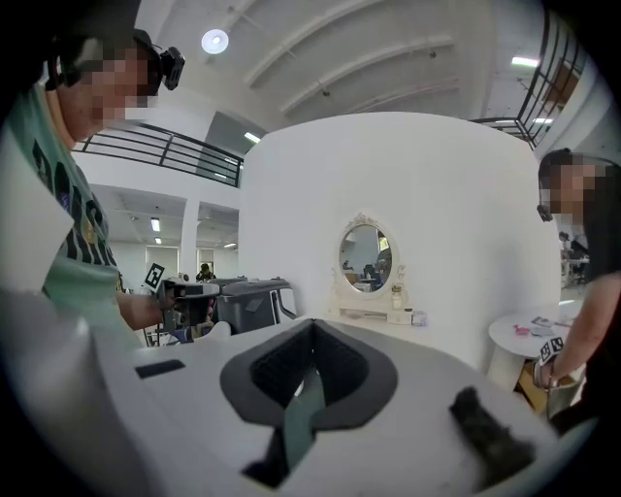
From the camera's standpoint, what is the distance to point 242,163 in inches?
115.93

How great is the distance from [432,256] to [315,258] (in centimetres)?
101.3

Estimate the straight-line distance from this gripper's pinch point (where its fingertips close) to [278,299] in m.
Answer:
1.236

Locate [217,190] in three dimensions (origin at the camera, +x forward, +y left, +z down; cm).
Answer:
(237.2, 182.7, -114.7)

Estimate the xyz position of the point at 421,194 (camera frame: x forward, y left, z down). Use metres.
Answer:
(0.901, -0.788, -0.417)

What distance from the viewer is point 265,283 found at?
124.0cm

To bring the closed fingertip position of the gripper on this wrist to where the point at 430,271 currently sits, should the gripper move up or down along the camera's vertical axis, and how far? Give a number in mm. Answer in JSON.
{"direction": "down", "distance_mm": 86}

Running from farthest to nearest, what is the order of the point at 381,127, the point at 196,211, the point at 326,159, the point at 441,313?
the point at 196,211
the point at 326,159
the point at 381,127
the point at 441,313

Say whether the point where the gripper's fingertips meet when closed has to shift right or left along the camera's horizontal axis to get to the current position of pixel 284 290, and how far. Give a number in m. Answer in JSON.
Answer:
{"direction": "left", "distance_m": 0.269}

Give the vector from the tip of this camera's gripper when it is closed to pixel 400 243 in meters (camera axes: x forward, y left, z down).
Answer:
(0.891, -0.642, -0.113)

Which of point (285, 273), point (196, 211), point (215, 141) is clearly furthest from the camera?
point (215, 141)

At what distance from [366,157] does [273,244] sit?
1489mm

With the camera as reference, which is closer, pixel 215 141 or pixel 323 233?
pixel 323 233

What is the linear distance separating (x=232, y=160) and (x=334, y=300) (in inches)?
143.88

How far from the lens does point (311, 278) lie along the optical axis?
4.928 ft

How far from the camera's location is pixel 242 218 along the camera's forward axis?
260.9 cm

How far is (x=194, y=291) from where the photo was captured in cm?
25.6

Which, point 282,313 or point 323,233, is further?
point 323,233

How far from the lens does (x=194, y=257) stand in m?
2.003

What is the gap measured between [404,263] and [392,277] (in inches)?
5.29

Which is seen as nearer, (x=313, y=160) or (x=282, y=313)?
(x=282, y=313)

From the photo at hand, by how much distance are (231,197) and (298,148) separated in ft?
5.526

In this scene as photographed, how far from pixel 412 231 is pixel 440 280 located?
1.283ft

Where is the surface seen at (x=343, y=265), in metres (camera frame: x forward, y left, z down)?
(1.303, -0.266, 0.128)

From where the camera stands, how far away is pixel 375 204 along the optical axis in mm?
1116

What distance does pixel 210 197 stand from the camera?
2.249m

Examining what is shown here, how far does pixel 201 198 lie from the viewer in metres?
2.125
